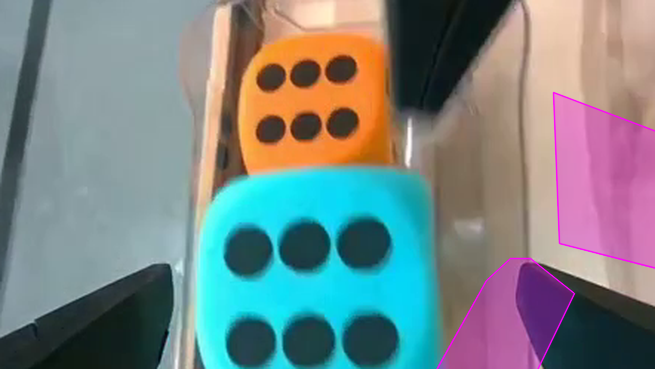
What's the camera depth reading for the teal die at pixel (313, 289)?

5.8 in

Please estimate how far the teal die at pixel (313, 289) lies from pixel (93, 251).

52.6 in

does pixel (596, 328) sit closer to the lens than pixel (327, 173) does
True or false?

true

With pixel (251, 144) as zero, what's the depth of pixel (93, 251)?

41.5 in

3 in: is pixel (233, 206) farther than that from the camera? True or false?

true

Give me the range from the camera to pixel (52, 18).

59.9 in

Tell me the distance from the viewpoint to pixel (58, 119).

56.3 in

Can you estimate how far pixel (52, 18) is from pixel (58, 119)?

14.2 in

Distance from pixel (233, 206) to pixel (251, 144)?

3.9 in

